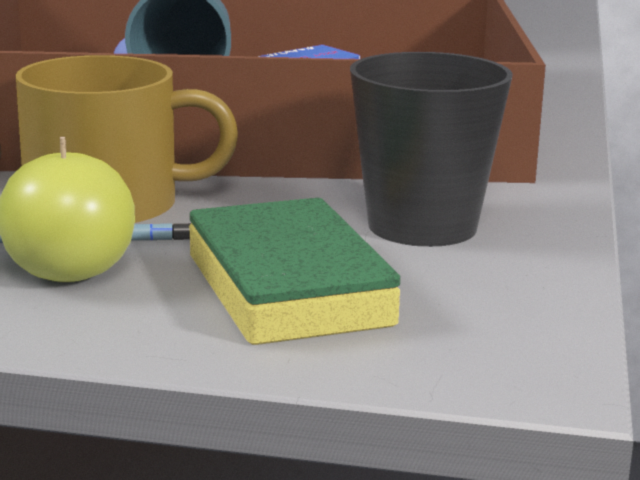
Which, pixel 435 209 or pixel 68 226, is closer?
pixel 68 226

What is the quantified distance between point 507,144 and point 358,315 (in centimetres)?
24.1

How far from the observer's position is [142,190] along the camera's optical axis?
717 millimetres

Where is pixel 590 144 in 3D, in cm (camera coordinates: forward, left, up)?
(87.9, -18.5, 6.5)

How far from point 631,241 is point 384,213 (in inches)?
59.48

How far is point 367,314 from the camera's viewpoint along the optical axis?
23.31 inches

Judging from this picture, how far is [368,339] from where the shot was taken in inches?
23.17

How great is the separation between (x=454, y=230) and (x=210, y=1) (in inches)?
9.35

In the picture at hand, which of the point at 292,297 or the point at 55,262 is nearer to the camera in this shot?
the point at 292,297

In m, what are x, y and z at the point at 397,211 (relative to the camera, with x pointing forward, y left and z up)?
(0.691, -0.042, 0.015)

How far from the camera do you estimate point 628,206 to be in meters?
2.109

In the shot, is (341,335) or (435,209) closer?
(341,335)

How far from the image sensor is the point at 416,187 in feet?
2.230

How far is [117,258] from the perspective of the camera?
63.6 cm

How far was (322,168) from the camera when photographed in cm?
79.7

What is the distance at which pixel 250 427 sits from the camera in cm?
54.2

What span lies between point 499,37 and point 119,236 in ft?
1.366
